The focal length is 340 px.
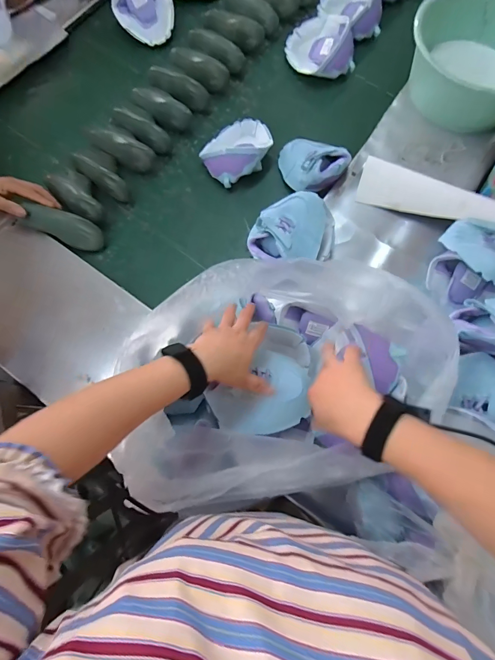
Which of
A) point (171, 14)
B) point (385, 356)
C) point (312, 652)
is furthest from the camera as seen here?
point (171, 14)

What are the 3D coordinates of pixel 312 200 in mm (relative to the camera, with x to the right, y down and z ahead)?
(119, -238, 624)

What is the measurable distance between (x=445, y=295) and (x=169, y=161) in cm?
64.6

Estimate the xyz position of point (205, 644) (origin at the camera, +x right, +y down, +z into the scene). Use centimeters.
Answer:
(-2.1, 16.0, 17.4)

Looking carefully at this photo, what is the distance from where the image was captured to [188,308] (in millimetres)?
457

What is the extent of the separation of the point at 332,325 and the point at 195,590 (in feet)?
1.43

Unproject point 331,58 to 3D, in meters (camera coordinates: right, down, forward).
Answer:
(0.194, -0.627, 0.788)

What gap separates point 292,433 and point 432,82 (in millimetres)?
798

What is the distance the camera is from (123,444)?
1.264 feet

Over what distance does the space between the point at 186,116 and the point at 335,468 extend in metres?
0.77

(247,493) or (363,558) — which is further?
(247,493)

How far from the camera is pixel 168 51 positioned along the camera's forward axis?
850mm

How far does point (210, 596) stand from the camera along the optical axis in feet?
0.65

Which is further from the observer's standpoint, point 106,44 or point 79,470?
point 106,44

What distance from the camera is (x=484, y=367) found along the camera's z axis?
0.54 meters

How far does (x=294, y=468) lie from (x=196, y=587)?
0.25m

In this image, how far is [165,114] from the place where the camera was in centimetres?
76.1

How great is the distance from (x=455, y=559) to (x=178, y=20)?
1238 millimetres

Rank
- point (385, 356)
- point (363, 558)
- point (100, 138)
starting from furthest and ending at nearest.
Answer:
point (100, 138) > point (385, 356) > point (363, 558)

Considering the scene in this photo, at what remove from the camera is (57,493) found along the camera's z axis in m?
0.26

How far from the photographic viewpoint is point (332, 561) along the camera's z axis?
242 millimetres

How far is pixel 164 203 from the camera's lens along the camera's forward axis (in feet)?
2.42

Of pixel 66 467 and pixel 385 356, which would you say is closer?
pixel 66 467
